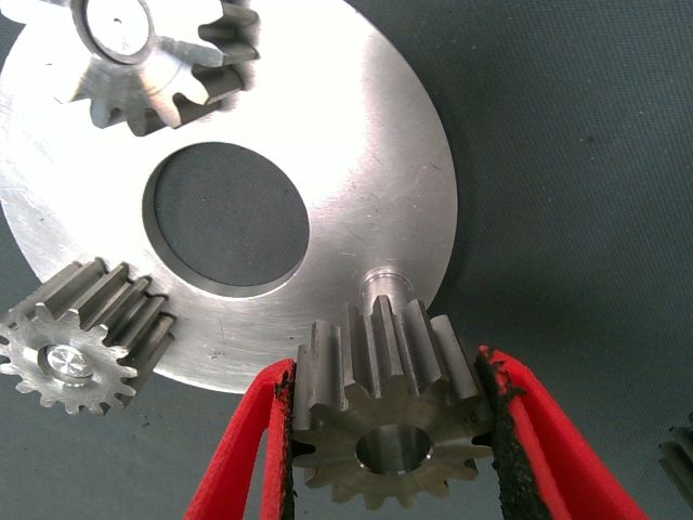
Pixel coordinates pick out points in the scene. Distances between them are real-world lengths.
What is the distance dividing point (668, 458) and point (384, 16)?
0.657 ft

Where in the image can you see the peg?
[381, 285]

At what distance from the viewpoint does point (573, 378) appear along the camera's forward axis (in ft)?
0.511

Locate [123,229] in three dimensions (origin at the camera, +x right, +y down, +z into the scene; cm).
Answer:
(-7.0, -0.8, 12.6)

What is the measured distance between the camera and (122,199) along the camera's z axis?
0.401 ft

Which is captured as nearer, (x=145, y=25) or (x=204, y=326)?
(x=145, y=25)

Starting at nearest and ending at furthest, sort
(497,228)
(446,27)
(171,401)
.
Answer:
(446,27) → (497,228) → (171,401)

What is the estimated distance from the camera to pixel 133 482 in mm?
190

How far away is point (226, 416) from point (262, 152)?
0.367ft

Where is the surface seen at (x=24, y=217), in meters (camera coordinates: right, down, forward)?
(-0.100, -0.011, 0.125)

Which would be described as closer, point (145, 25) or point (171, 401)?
point (145, 25)

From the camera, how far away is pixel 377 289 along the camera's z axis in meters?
0.125

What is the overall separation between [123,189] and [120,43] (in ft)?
0.165

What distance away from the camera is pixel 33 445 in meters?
0.182

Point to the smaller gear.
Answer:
(387, 418)

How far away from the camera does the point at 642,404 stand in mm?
161

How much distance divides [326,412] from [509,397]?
0.034 metres

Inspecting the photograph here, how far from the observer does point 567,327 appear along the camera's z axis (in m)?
0.146

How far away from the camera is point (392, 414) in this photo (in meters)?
0.081
